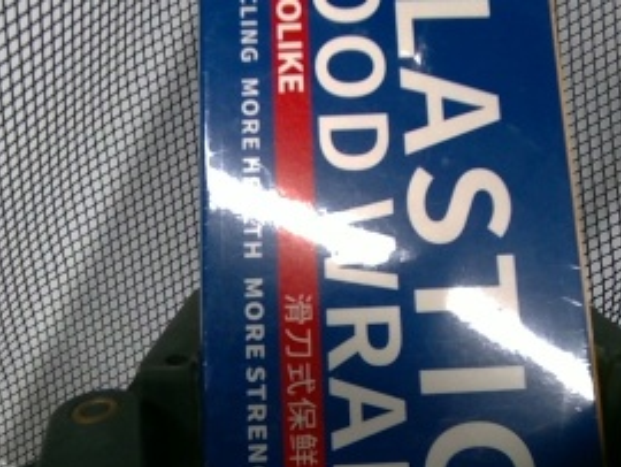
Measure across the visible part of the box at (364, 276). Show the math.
True size: about 4.8 cm
Edge pixels: (203, 276), (580, 276)
Apparent size = 580 - 203 = 377 px
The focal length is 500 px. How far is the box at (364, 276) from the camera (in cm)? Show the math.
Depth = focal length * true size / apparent size = 500 * 4.8 / 377 = 6.4 cm
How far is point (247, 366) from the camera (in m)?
0.061
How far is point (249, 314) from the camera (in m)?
0.062
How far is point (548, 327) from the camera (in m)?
0.062
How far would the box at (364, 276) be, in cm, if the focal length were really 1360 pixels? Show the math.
Depth = focal length * true size / apparent size = 1360 * 4.8 / 377 = 17.3 cm
